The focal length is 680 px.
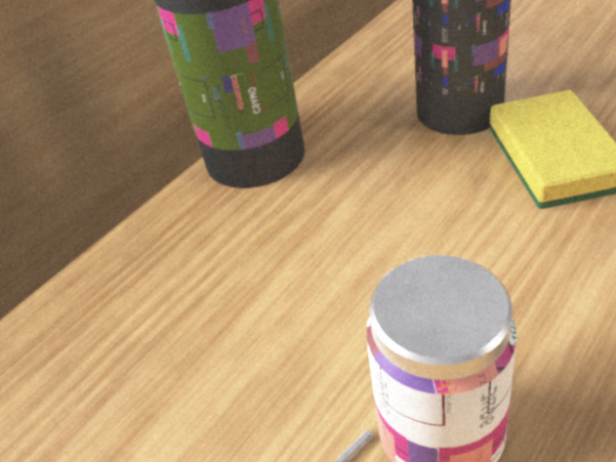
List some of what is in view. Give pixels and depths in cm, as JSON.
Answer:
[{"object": "sponge", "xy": [560, 150], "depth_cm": 50.6}, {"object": "jar", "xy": [442, 367], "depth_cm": 28.6}]

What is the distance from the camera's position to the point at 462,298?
306mm

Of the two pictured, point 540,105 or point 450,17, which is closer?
point 450,17

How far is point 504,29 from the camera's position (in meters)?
0.52

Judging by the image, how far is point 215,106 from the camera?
1.674 ft

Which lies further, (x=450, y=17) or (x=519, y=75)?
(x=519, y=75)

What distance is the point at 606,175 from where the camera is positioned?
483 millimetres

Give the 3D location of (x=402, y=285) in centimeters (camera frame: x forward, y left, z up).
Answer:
(31.7, -4.4, -2.5)

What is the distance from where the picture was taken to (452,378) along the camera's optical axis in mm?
291

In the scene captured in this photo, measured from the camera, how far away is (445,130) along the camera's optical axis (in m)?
0.58

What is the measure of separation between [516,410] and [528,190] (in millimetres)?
188

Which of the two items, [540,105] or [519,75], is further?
[519,75]

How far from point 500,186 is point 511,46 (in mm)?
214

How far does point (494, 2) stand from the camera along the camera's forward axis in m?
0.50

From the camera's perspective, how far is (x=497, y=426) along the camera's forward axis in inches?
13.04

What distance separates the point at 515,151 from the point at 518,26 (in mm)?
234

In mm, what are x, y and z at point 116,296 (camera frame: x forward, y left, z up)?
(496, 139, -47)

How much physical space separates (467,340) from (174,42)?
0.31 m
